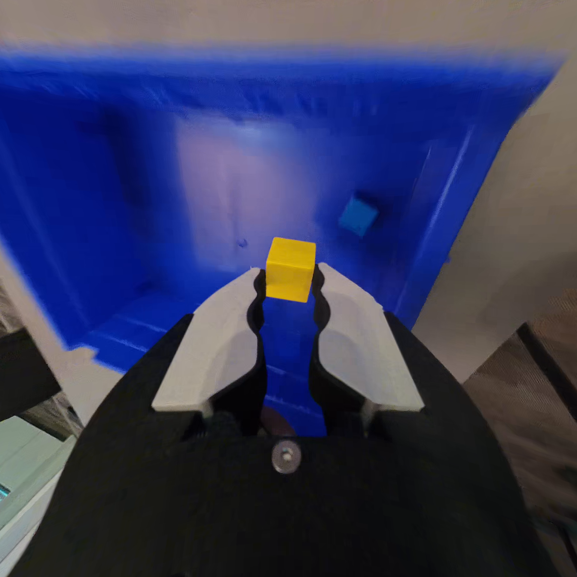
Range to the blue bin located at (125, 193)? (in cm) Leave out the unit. 24.2
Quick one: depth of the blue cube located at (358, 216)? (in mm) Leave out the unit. 161
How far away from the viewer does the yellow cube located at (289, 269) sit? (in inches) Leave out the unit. 4.9
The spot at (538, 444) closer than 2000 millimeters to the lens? Yes
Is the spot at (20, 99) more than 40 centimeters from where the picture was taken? No
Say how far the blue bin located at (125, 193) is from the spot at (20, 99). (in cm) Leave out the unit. 8.8
